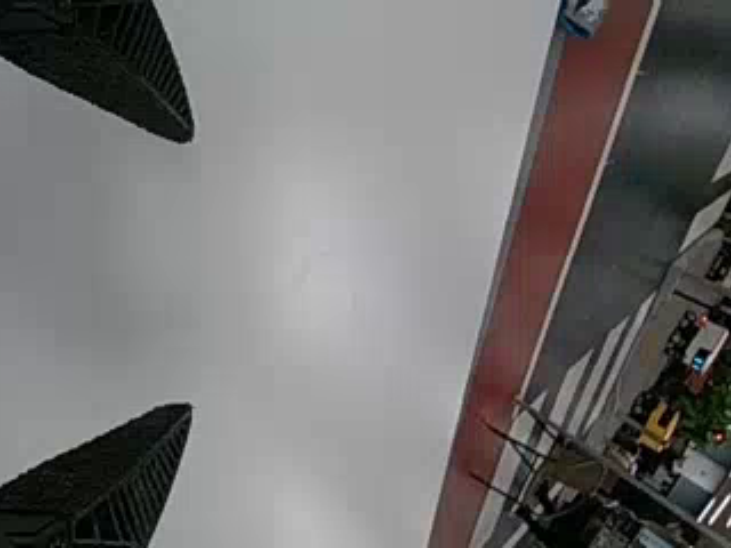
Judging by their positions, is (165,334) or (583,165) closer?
(165,334)

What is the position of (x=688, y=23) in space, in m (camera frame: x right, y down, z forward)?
(1.966, -1.523, 2.863)

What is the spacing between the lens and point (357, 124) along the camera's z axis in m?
0.319

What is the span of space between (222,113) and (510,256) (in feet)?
8.101

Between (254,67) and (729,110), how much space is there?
583.7 centimetres

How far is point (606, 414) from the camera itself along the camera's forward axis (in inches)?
269.98

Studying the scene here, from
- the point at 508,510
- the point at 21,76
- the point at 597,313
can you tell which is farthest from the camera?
the point at 508,510

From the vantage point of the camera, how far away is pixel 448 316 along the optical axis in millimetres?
526

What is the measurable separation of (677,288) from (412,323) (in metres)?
7.023

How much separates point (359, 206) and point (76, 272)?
18.1 cm

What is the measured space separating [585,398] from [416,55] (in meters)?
5.953

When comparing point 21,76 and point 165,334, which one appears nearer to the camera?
point 21,76

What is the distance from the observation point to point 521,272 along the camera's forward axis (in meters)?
2.758

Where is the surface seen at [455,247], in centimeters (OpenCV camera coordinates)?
(8.8, -2.5, 47.4)

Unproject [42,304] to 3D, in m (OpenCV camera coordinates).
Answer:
(-0.149, 0.014, 0.236)

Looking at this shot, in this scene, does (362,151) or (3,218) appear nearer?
(3,218)

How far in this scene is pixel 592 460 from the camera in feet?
11.605

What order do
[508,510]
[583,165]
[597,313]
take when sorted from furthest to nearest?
[508,510]
[597,313]
[583,165]

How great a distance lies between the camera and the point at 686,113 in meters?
3.612

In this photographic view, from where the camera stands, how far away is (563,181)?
8.560 feet

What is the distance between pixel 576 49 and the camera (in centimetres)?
211.0

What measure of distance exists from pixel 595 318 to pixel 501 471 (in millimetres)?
1610

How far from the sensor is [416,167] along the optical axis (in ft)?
1.246
